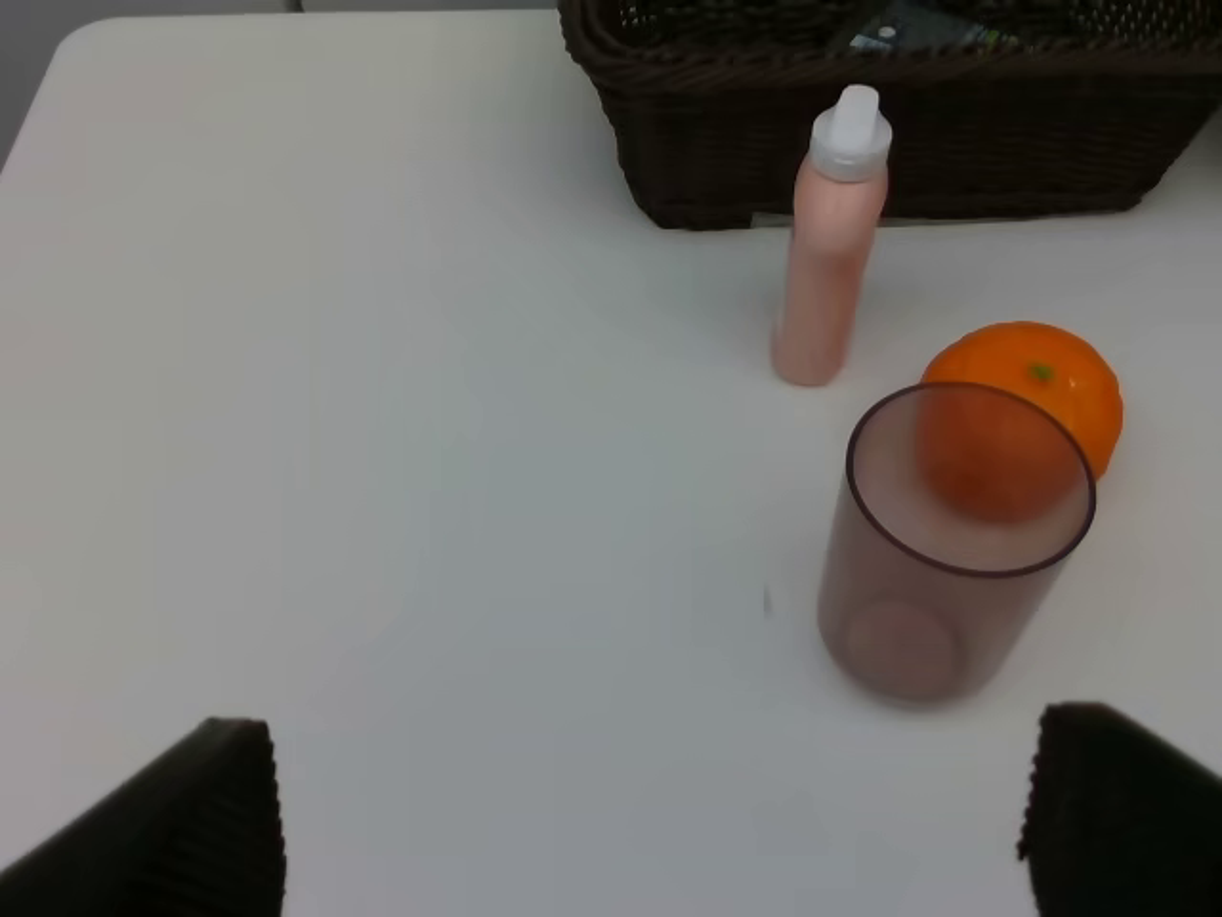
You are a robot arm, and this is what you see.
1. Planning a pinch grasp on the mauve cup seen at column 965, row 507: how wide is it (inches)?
2.5in
